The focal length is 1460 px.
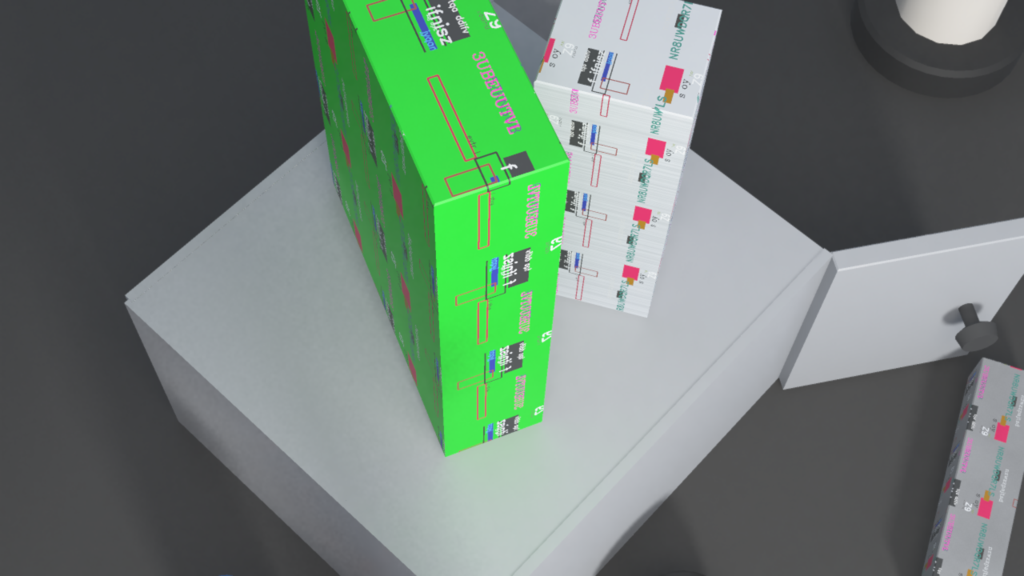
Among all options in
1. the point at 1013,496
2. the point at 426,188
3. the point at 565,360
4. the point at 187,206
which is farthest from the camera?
the point at 187,206

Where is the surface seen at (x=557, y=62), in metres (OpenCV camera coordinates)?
(0.022, -0.108, 0.703)

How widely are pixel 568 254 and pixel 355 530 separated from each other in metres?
0.199

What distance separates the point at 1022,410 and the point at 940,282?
0.137 meters

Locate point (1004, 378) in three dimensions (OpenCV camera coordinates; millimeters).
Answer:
(344, 63, 1021)

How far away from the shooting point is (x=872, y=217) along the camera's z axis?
1.122 m

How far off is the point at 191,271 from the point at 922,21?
24.18 inches

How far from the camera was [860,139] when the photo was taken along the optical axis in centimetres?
115.6

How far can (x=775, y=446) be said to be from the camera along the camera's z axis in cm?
103.1

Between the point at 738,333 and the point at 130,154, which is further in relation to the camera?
the point at 130,154

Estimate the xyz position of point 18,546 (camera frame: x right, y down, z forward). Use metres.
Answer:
(-0.332, 0.174, 0.985)

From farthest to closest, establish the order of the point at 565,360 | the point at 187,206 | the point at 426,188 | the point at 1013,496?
the point at 187,206 > the point at 1013,496 > the point at 565,360 > the point at 426,188

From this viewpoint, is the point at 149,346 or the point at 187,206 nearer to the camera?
the point at 149,346

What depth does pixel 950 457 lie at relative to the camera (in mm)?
1025

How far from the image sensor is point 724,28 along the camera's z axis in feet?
3.950

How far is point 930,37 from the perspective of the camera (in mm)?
1158

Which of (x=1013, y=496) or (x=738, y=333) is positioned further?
(x=1013, y=496)

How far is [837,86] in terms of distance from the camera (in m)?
1.179

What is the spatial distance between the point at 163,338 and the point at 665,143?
13.04 inches

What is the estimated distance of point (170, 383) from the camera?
94.6 centimetres

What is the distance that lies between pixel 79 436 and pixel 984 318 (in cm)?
63.5

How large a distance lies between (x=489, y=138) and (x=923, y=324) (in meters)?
0.498

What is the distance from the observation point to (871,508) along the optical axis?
1.012m
